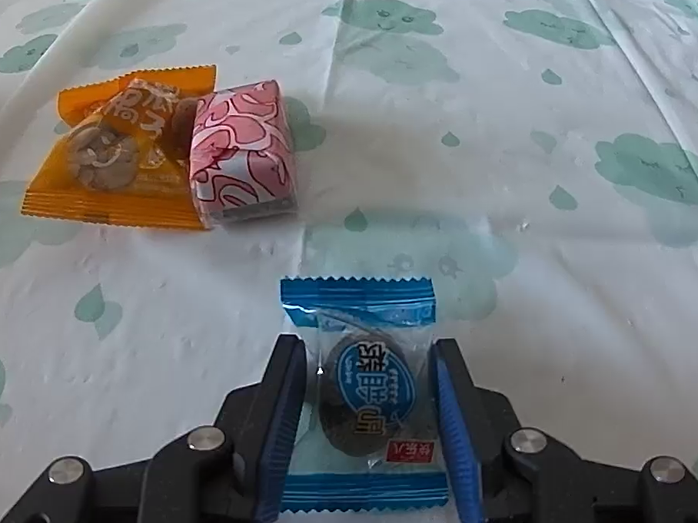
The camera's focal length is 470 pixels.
Q: To keep the orange packet at (118,157) in view, which half of the photo should you cover, the left or right?
A: right
Q: Sweeping upward from the bottom border of the picture, would the blue cookie packet at (364,387) be reached after the orange packet at (118,157)?
A: no
Q: Which way do you tap the pink packet at (241,157), right or left in this view, to close the gap between it and the blue cookie packet at (364,387)?
A: right
Q: Would it be wrong to deny that the pink packet at (241,157) is to the left of the blue cookie packet at (364,387), from the camera's perspective?
A: yes
